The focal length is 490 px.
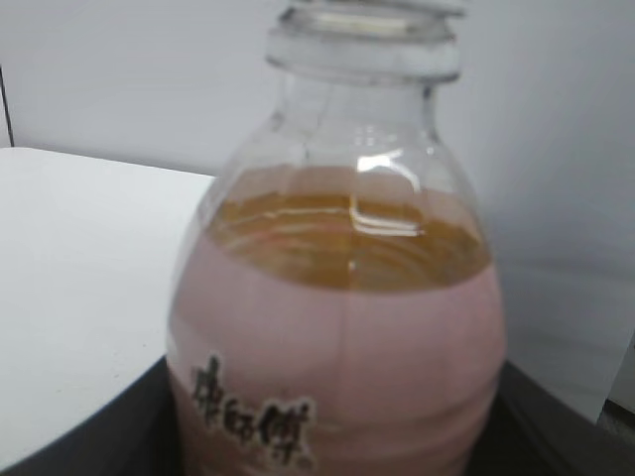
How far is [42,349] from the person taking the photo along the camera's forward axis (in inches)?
11.40

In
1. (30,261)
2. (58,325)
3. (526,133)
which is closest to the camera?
(58,325)

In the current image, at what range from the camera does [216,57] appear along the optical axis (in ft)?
1.784

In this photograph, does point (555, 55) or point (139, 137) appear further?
point (139, 137)

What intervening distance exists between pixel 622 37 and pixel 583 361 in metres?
0.346

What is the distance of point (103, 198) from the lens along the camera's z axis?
0.515 meters

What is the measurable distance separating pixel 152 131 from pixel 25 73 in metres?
0.179

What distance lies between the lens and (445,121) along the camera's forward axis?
49.1cm

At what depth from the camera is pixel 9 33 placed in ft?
1.963

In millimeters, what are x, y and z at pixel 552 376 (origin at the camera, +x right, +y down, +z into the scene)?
(274, 181, 575)

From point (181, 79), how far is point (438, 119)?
295 mm

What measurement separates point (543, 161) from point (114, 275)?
0.402 meters

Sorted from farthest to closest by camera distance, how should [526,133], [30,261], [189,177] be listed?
1. [189,177]
2. [526,133]
3. [30,261]

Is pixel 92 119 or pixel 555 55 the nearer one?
pixel 555 55

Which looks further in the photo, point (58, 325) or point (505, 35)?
point (505, 35)

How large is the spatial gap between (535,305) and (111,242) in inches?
17.40

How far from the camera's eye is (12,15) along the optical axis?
588 mm

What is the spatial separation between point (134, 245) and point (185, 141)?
0.212 metres

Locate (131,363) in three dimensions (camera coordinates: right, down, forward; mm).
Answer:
(-108, 82, 285)

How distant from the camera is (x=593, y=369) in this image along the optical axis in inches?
21.94

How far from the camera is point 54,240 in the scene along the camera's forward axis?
0.422 metres

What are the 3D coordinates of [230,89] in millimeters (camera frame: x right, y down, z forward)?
(-99, -150, 555)

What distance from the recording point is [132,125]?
609 mm
